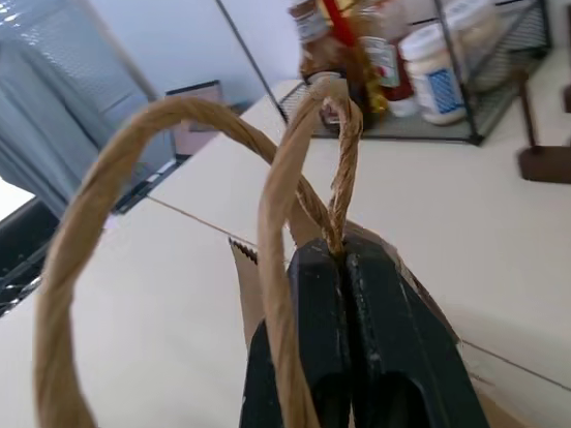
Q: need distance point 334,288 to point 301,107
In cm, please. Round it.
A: 3
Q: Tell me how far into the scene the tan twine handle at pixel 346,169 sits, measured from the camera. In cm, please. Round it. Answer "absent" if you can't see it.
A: 9
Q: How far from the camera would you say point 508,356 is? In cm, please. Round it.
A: 23
